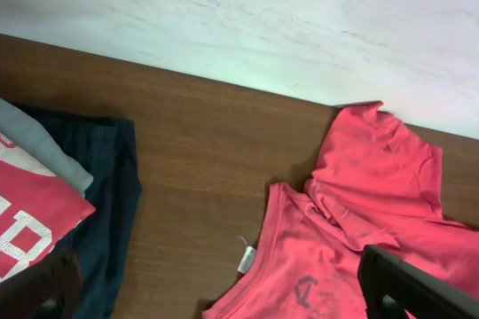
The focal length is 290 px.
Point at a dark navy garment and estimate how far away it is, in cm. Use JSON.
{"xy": [93, 138], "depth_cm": 28.5}
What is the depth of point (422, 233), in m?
0.407
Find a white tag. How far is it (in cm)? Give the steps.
Location: (249, 255)
Opposite edges: (241, 272), (253, 248)
Apparent size = √((253 - 241)² + (272 - 248)²) = 27 px
True size ≈ 3.1 cm
Depth = focal length × true size / apparent size = 290 × 3.1 / 27 = 33.3 cm
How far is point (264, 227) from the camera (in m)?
0.361
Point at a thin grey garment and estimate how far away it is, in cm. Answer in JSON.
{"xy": [11, 120], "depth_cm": 24.6}
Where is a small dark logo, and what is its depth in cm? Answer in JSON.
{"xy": [302, 288], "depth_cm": 35.8}
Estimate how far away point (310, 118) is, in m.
0.407
